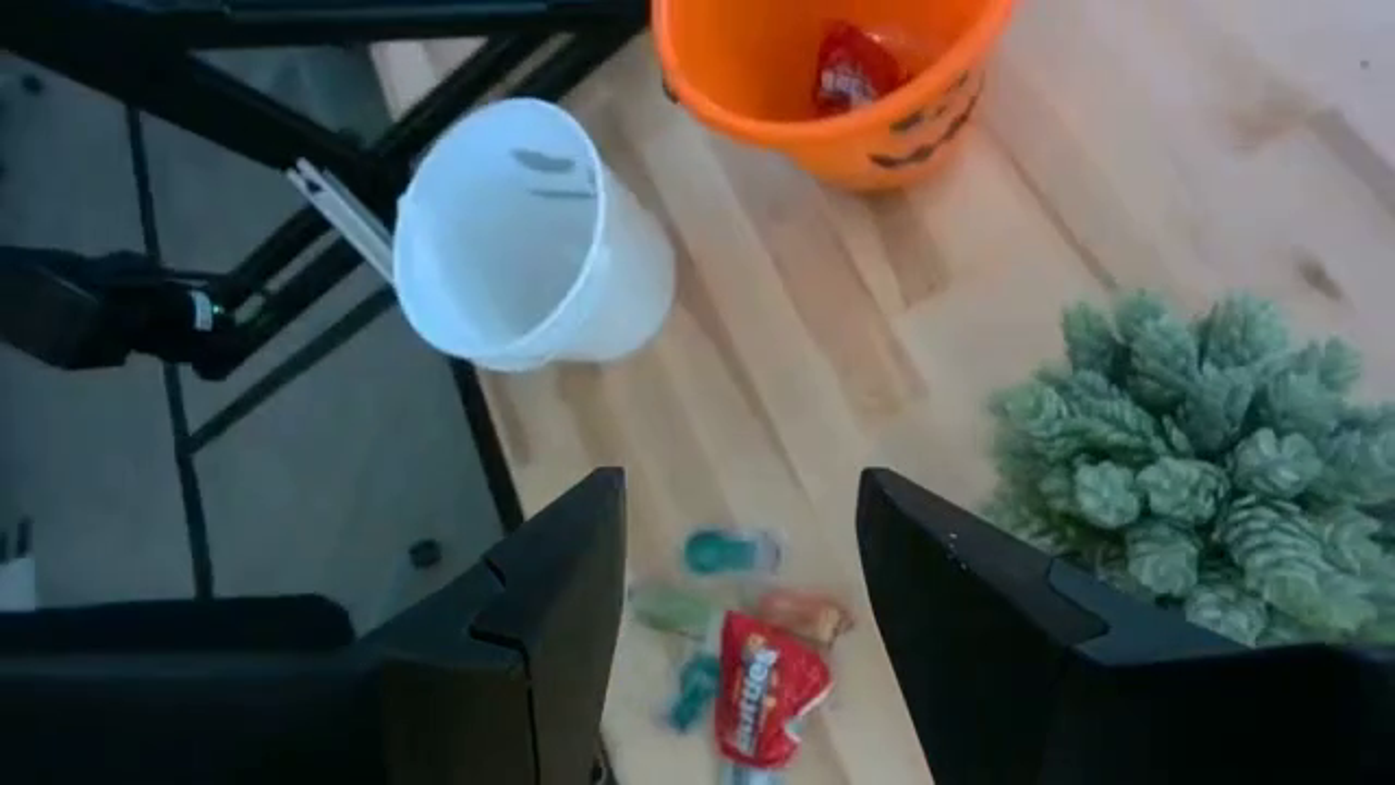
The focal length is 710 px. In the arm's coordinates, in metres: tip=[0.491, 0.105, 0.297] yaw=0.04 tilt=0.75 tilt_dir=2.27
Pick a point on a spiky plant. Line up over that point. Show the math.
Spiky plant: at (1221, 439)
Spot straight below the gripper: (1004, 531)
Gap right in the image ≈ 0.081 m
Gap up in the image ≈ 0.027 m
Image right, in the arm's axes = (cos(yaw), sin(yaw)) = (cos(0.04), sin(0.04)) = (0.999, 0.040)
Image up, in the arm's axes = (-sin(yaw), cos(yaw)) = (-0.040, 0.999)
Move = gap right * image right + gap up * image up = 0.081 * (0.999, 0.040) + 0.027 * (-0.040, 0.999) = (0.080, 0.030) m
Target = tip + move = (0.491, 0.105) + (0.080, 0.030) = (0.571, 0.135) m
Length of the move = sqrt(0.080^2 + 0.030^2) = 0.085 m
Lined up already (within 0.02 m)? 0.085 >= 0.02, so no
